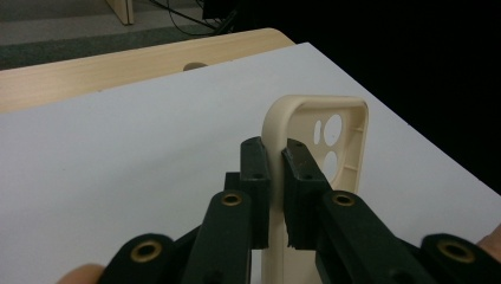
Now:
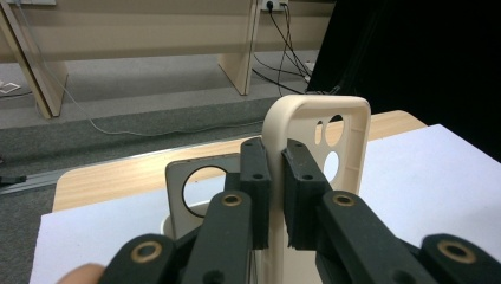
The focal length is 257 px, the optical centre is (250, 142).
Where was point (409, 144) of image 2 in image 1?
[266, 67]
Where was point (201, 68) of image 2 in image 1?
out of view
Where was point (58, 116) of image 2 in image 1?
out of view
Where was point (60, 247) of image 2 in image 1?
out of view
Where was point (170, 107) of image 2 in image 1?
[18, 40]
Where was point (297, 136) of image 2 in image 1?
moved
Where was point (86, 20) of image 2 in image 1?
out of view
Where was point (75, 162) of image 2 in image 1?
out of view
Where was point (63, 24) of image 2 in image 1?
out of view
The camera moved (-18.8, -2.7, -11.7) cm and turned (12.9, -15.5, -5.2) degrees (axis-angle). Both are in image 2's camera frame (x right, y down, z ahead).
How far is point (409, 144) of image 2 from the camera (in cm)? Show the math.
Same point in image 1: (266, 67)
Lens distortion: small
With the camera's turn undone = (266, 67) rotated by (-12.9, 15.5, 5.2) degrees = (341, 130)
Parallax in x = 341 - 409 = -68 px
Pixels from centre = 341 - 250 = 91 px
Depth = (focal length * move right - pixels from centre * move ahead) / parallax = (257 * (-18.8) - 91 * (-11.7)) / (-68) = (-4831.6 - (-1064.7)) / (-68) = -3766.9 / (-68) = 55.4 cm
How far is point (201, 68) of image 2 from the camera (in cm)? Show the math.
Same point in image 1: out of view, so can't triangulate
Depth by eye ≈ 220.5 cm
